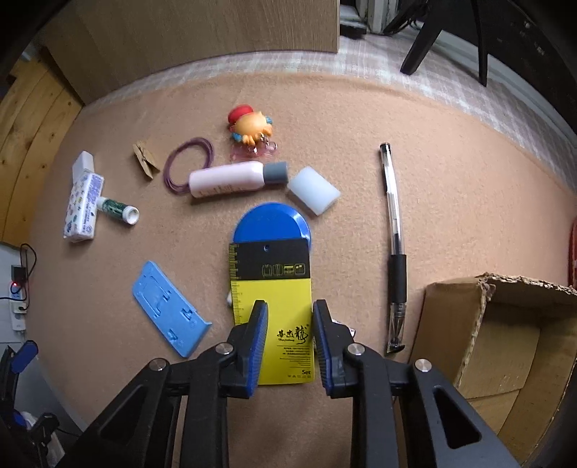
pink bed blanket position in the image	Pink bed blanket not visible
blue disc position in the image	(x=272, y=225)
